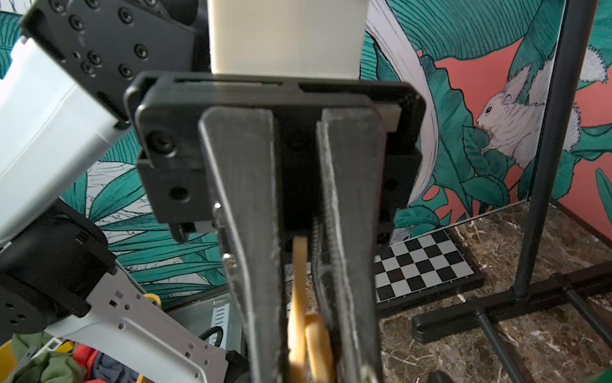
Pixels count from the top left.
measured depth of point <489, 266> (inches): 22.3
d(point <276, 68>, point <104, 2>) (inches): 3.5
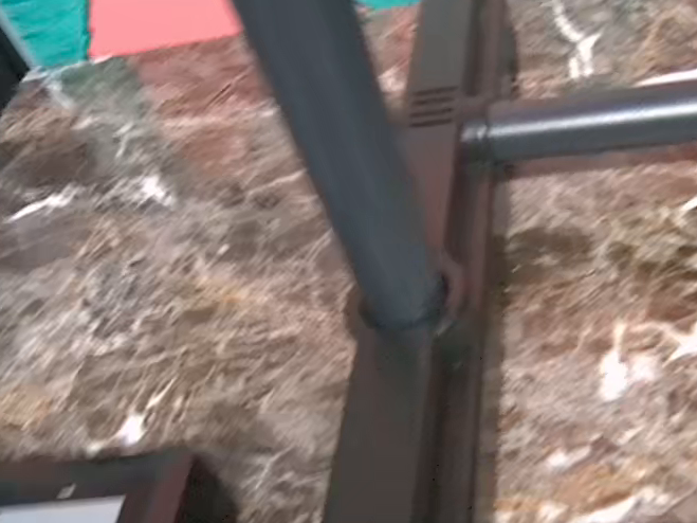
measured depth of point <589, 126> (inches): 9.0
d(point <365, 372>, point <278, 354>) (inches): 2.8
